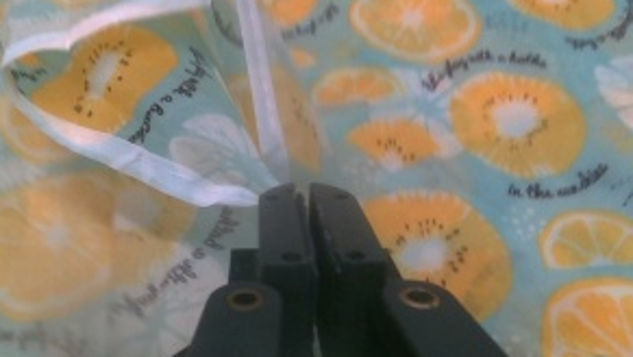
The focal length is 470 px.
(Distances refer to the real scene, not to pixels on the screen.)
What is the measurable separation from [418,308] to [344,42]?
146 mm

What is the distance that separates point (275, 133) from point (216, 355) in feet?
0.272

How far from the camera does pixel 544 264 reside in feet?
0.475

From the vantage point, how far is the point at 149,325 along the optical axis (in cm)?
10.8

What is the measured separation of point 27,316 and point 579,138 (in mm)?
185

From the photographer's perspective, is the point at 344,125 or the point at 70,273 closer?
the point at 70,273

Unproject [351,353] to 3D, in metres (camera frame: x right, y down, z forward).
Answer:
(0.006, 0.029, 0.078)

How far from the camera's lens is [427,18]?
205mm

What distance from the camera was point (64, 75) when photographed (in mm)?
149

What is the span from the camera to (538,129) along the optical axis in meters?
0.173

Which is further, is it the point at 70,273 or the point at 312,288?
the point at 70,273

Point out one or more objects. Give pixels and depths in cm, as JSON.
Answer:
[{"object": "bag", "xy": [138, 90], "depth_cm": 14.8}]

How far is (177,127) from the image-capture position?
140 mm

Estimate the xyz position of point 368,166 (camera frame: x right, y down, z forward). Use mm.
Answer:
(17, -4, 162)

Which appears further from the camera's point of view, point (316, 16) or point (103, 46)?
point (316, 16)

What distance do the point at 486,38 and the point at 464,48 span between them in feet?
0.037

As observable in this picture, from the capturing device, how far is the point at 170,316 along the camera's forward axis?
0.109 metres

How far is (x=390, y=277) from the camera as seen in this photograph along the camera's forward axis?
0.265 ft
